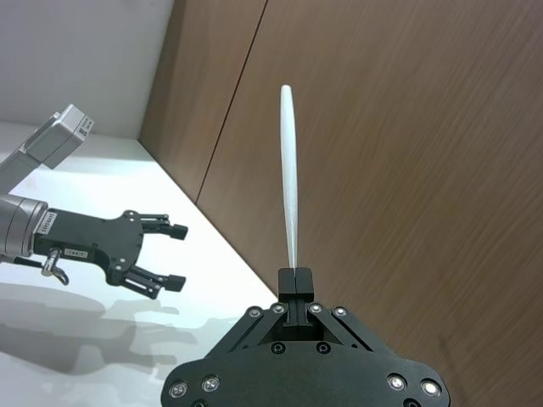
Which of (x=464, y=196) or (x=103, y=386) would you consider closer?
(x=103, y=386)

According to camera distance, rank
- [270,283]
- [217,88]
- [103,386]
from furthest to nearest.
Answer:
[217,88] → [270,283] → [103,386]

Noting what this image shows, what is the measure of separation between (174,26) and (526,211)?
81.3cm

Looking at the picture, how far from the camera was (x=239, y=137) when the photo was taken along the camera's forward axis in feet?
2.129

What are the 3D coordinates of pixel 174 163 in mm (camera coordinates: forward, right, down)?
(825, -244, -99)

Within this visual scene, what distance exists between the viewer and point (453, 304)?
1.274 feet

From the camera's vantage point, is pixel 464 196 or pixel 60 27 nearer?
pixel 464 196

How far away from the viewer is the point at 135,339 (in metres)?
0.403

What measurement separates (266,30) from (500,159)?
43.4 centimetres

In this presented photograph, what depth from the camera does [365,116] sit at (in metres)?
0.461

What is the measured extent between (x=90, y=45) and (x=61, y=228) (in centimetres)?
62.6

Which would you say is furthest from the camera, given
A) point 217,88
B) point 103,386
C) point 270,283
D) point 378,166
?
point 217,88

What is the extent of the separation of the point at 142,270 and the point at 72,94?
0.669 meters

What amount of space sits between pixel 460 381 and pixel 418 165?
26.0 centimetres

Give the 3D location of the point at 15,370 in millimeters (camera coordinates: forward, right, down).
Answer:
(325, -253, 165)

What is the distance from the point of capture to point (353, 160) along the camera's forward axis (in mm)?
477

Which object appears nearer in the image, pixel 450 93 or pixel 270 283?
pixel 450 93

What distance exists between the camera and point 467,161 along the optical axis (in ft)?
1.223

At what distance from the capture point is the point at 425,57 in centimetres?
40.1

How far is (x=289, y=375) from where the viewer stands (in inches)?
3.76

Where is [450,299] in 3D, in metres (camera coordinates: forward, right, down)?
(0.390, 0.209, 0.114)

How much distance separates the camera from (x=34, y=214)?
305mm

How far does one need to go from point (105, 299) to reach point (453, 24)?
54.3 cm
